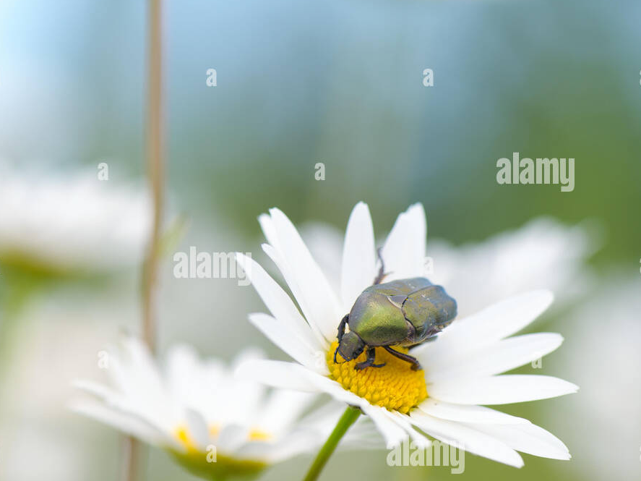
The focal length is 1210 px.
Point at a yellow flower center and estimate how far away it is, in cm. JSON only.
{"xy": [381, 380], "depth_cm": 16.2}
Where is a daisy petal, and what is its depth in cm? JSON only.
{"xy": [501, 388], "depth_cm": 15.7}
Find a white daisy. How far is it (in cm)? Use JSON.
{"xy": [394, 382], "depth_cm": 16.2}
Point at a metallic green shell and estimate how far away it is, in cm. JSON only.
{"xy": [401, 312], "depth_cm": 15.8}
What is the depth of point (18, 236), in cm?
25.2
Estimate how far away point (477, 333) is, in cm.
16.7
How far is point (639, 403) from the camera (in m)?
0.302
